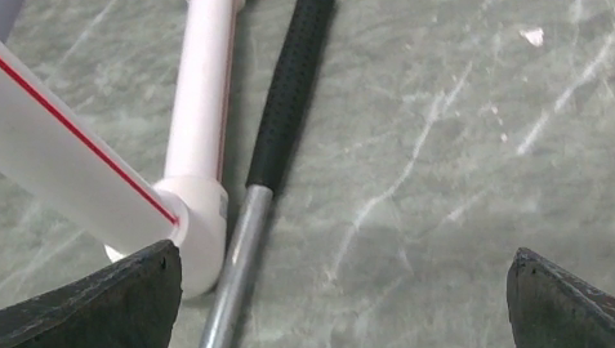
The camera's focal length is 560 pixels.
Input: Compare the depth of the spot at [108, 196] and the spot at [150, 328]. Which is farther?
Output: the spot at [108, 196]
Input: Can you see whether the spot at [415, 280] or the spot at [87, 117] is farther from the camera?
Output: the spot at [87, 117]
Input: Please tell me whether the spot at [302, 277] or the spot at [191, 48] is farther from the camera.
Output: the spot at [191, 48]
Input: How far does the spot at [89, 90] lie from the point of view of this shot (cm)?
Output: 33.6 centimetres
